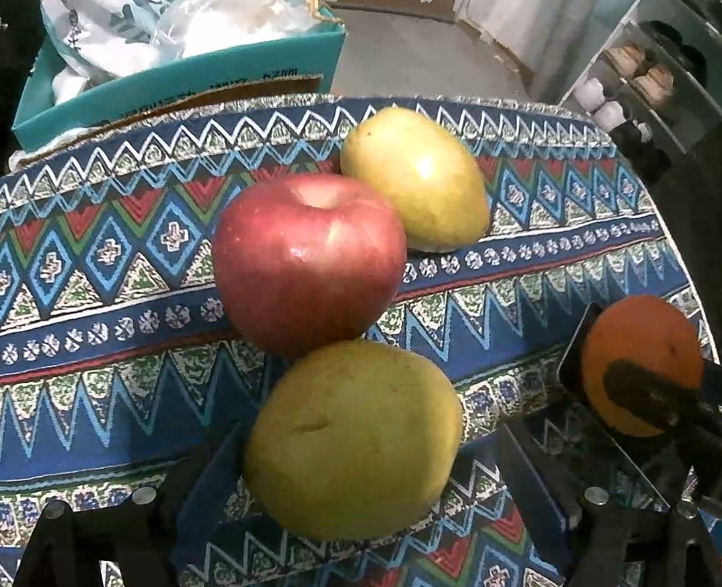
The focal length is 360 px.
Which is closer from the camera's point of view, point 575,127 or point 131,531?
point 131,531

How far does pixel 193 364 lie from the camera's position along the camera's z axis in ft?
0.463

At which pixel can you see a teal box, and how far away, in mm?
(181, 86), 262 mm

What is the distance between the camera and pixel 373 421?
90mm

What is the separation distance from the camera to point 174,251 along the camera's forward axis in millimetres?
156

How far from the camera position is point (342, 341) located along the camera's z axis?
114mm

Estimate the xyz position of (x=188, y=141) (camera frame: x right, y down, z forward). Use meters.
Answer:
(-0.093, -0.084, 0.164)

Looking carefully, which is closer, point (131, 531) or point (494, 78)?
point (131, 531)

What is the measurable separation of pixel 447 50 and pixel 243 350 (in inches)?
55.99

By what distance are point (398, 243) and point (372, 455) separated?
71mm

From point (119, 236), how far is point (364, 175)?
4.94 inches

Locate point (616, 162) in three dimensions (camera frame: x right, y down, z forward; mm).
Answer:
(237, -130, 254)

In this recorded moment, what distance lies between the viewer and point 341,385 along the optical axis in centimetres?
9.6

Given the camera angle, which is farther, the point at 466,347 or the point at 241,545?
the point at 466,347

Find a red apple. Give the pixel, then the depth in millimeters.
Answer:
[309, 262], 103 millimeters

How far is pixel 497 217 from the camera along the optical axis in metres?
0.217

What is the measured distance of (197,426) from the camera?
0.429 ft

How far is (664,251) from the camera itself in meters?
0.230

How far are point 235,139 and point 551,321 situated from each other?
0.212 m
